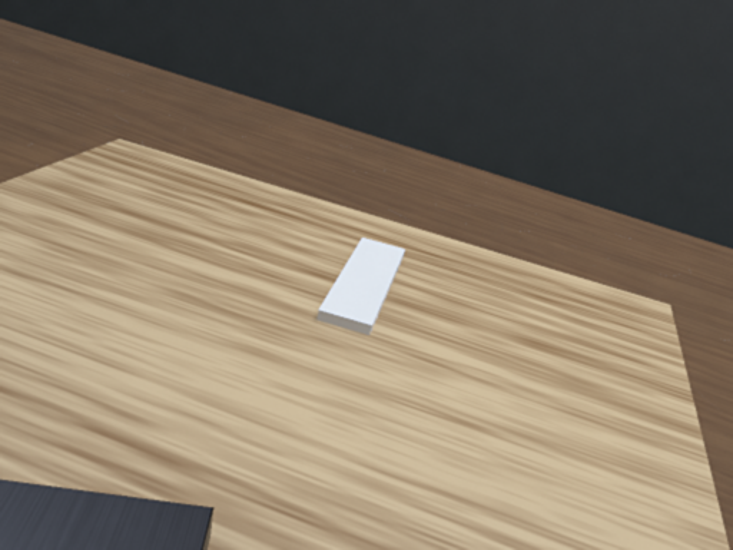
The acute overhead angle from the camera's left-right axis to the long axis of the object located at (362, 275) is 77°.
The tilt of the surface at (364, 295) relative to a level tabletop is 0°.
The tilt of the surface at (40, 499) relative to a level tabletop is 0°.
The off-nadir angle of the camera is 62°.
